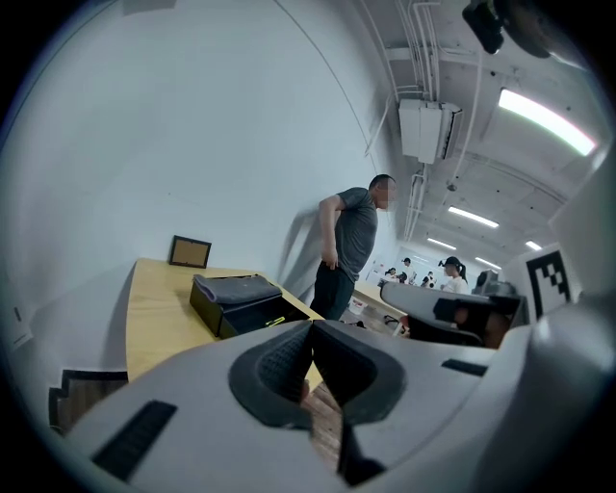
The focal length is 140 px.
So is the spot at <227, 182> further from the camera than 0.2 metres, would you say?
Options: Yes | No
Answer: Yes
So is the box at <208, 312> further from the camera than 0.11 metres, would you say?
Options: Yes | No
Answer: Yes
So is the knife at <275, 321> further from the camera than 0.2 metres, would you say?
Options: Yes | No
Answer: Yes
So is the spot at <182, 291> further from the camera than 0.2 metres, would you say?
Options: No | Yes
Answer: Yes
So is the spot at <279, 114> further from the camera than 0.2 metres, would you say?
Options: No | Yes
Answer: Yes
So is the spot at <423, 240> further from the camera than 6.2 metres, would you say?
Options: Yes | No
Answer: No
